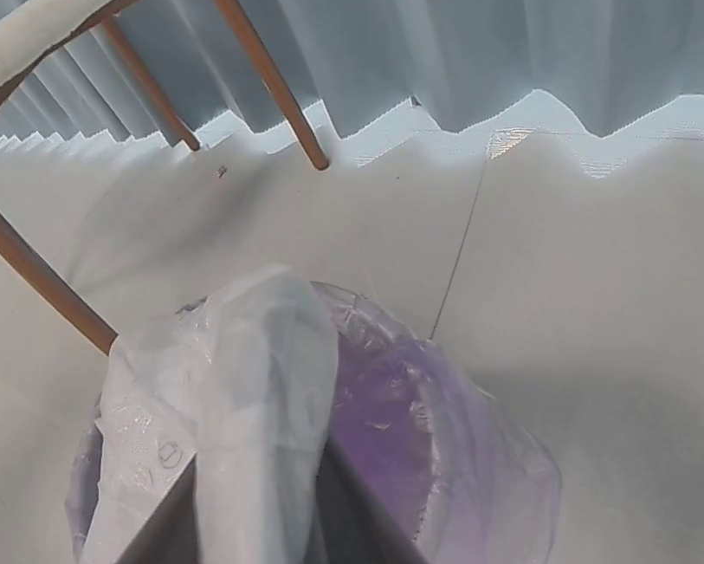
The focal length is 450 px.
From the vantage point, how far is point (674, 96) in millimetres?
520

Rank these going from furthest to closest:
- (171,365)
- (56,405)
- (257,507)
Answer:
(56,405)
(171,365)
(257,507)

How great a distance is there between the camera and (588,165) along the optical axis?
0.565 meters

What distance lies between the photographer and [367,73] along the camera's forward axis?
639mm

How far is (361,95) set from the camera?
0.670m

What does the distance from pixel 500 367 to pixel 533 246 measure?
15.8cm

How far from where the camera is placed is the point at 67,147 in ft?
3.980

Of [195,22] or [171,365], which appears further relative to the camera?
[195,22]

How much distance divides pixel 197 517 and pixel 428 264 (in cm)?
51.6

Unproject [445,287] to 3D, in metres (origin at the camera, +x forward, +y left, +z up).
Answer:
(0.540, -0.111, -0.007)

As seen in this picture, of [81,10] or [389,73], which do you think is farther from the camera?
[389,73]

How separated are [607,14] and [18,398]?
39.46 inches

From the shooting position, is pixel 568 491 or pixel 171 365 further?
pixel 568 491

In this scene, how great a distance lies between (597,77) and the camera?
18.55 inches

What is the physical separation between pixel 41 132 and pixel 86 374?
3.510 feet

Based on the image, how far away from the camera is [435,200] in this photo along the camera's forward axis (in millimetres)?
620

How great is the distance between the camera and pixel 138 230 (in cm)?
80.4

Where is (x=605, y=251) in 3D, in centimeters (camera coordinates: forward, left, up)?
(49.4, -29.3, 2.6)

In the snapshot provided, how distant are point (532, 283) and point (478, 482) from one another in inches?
12.95

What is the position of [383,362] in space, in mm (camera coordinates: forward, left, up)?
(243, -17, -43)

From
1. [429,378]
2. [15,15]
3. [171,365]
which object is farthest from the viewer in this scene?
[15,15]

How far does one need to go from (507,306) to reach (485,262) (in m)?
0.066

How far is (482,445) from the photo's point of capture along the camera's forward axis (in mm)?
233
